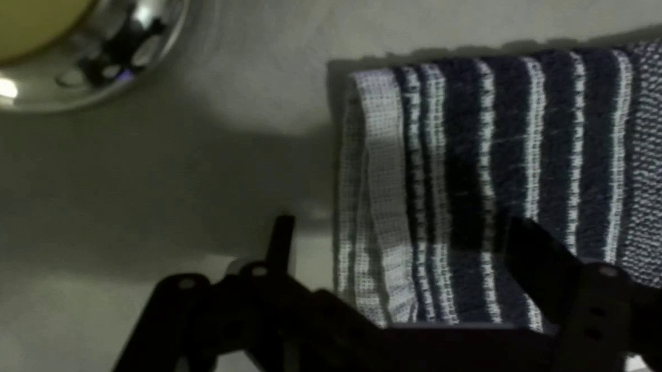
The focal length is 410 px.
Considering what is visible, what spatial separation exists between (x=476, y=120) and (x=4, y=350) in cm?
19.0

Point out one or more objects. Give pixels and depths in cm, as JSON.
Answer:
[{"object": "silvery jar", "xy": [131, 49], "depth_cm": 9.4}]

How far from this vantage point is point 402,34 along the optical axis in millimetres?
151

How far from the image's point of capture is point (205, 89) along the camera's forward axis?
0.142 meters

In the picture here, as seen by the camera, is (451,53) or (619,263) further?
(619,263)

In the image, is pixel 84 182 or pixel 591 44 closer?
pixel 84 182

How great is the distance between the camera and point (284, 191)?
0.156 metres

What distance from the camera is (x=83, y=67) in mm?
89

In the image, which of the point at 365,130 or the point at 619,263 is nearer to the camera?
the point at 365,130

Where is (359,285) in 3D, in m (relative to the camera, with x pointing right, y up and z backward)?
(0.011, -0.039, -0.162)

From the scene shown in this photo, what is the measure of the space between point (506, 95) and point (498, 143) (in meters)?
0.018

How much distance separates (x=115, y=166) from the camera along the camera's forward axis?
142 millimetres

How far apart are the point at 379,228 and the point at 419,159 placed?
0.096 ft

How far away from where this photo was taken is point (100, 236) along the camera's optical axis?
0.480 feet

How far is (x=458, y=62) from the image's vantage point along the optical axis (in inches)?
5.75

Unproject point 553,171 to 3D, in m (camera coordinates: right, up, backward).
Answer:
(0.087, 0.006, -0.162)

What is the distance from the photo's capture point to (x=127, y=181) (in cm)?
14.4
